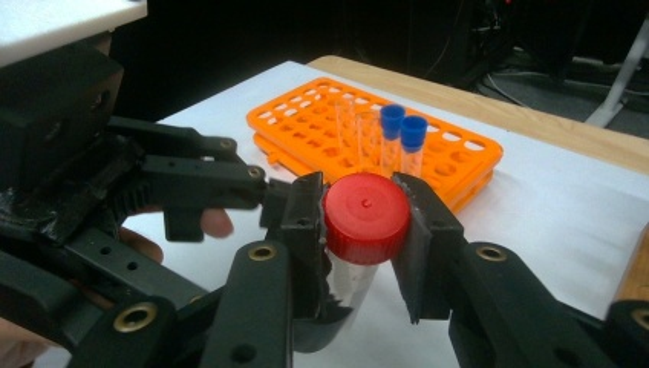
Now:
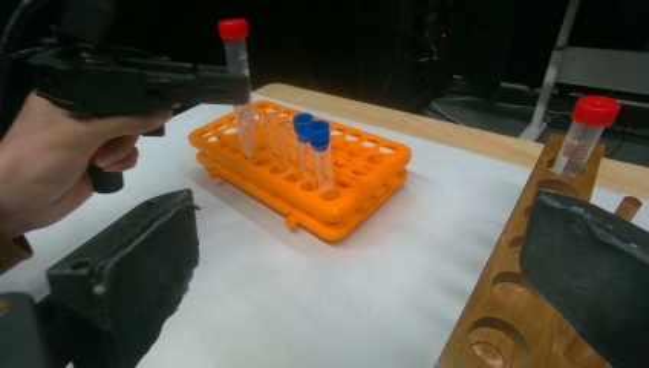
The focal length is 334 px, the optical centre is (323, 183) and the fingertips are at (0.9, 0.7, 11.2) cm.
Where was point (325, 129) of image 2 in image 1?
[422, 128]
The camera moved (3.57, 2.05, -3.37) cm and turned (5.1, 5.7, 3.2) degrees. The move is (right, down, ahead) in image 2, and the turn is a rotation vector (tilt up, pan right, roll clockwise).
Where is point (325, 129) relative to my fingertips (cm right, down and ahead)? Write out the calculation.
Match in image 1: (422, 128)
Lens distortion: small
With the camera's turn undone = (422, 128) rotated by (-5.1, -5.7, -3.2) degrees = (384, 155)
Shift in x = 384 − 325 = 59 px
Pixels from centre = 384 − 323 = 61 px
Depth = (focal length × move right − pixels from centre × move ahead) ÷ shift = (334 × 3.57 − 61 × (-3.37)) ÷ 59 = (1192.38 − (-205.57)) ÷ 59 = 1397.95 ÷ 59 = 23.7 cm
Right of the camera = (x − centre x) × depth ÷ focal length = (325 − 323) × 23.7 ÷ 334 = 0.1 cm
Down from the camera = (y − centre y) × depth ÷ focal length = (129 − 183) × 23.7 ÷ 334 = -3.8 cm
From the fingertips = (right, down, depth) − fingertips = (0.1, -3.8, 23.7) − (0.9, 0.7, 11.2) = (-0.8, -4.5, 12.5) cm
Between the fingers? no
